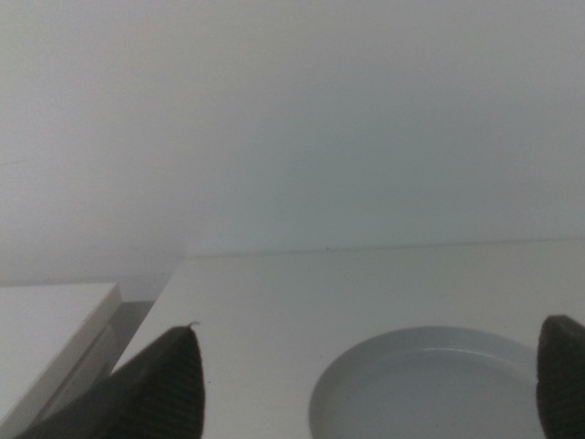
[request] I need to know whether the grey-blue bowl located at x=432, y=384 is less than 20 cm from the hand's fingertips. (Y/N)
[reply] N
